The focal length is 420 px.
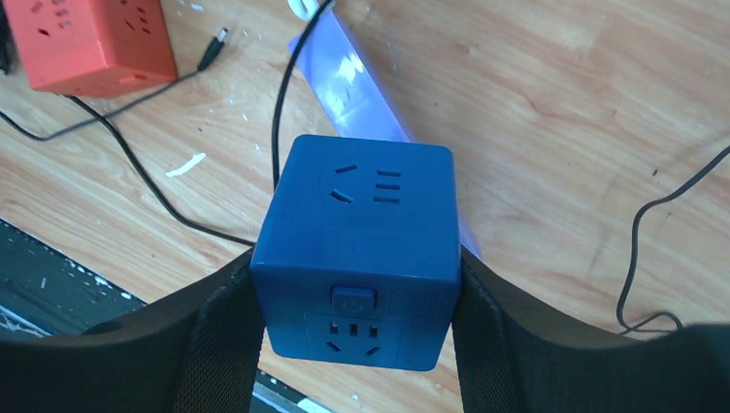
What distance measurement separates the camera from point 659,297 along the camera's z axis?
0.828ft

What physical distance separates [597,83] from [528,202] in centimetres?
8.0

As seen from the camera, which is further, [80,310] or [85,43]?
[80,310]

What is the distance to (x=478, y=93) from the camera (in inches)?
9.94

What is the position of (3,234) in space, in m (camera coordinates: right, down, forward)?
(-0.283, 0.022, 0.332)

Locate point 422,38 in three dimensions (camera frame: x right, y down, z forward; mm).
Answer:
(36, -104, 253)

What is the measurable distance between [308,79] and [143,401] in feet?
0.603

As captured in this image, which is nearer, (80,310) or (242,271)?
(242,271)

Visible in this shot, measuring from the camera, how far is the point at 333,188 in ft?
0.421

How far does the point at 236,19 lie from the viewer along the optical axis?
272 millimetres

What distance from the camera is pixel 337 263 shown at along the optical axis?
4.41 inches

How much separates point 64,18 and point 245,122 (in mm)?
110

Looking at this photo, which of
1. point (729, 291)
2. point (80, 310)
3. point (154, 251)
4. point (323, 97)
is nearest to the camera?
point (323, 97)

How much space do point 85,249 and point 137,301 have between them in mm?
56

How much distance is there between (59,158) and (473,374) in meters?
0.337

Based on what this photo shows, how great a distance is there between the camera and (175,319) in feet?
0.262

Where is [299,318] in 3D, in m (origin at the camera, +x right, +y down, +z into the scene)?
(-0.019, 0.033, 0.125)

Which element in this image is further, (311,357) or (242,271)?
(311,357)

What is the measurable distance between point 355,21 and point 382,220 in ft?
0.600

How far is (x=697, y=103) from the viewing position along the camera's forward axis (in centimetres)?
23.1

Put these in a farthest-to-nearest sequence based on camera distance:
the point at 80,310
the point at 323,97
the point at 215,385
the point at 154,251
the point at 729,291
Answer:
the point at 80,310
the point at 154,251
the point at 729,291
the point at 323,97
the point at 215,385

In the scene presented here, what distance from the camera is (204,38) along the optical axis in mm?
278

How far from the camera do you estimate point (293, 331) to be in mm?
130
